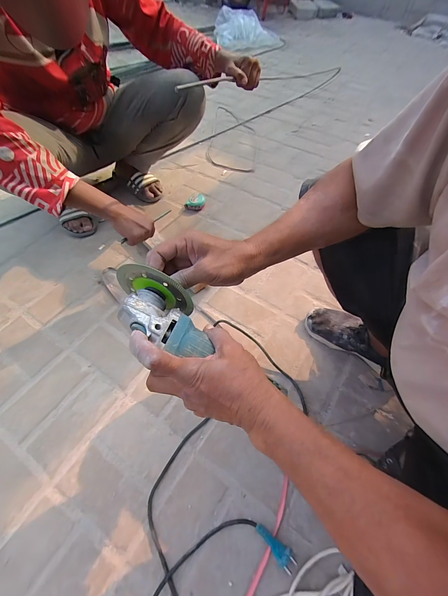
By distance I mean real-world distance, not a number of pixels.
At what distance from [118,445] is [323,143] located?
1498mm

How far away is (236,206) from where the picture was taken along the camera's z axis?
102.1 cm

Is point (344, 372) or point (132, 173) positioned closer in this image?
point (344, 372)

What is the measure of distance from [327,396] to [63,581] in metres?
0.63

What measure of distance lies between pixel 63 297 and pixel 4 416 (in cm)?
33.7

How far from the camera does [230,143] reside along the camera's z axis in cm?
129.0

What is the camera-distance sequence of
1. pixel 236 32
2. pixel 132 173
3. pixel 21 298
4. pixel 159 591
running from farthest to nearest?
1. pixel 236 32
2. pixel 132 173
3. pixel 21 298
4. pixel 159 591

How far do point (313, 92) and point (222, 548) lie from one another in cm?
211.0

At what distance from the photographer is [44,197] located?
52.3 cm

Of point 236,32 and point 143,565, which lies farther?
point 236,32

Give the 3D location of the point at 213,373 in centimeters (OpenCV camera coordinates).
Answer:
(-1.1, 7.9, 27.0)

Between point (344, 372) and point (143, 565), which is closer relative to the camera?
point (143, 565)

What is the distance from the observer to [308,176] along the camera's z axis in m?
1.15

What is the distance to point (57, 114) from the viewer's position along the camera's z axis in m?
0.75

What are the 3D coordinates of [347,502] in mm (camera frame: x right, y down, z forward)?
(97, 162, 204)

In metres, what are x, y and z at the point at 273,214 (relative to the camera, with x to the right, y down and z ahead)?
(0.190, -0.320, 0.995)

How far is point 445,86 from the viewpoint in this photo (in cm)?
20.8

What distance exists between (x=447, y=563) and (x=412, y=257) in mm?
384

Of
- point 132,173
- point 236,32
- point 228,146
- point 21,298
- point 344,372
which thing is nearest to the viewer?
point 344,372

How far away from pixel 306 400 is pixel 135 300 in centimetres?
52.1

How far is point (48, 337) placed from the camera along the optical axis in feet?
2.34

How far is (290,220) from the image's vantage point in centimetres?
34.5

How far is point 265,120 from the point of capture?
1438 millimetres
